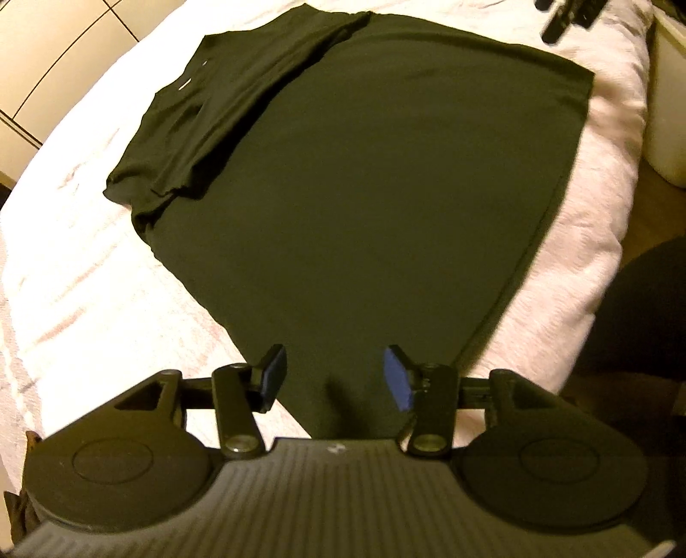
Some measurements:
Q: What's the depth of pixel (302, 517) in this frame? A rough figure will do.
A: Seen from the camera, pixel (302, 517) lies at a depth of 4 centimetres.
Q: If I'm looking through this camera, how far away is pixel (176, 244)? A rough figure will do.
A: The range from the camera to pixel (176, 244) is 31 centimetres.
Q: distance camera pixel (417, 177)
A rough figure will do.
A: From where the picture was taken, pixel (417, 177) is about 26 centimetres away.
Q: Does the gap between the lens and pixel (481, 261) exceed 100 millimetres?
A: Yep.
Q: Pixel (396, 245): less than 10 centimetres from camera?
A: Nope.
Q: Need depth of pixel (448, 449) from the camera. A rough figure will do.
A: The distance between the lens and pixel (448, 449) is 6 centimetres.
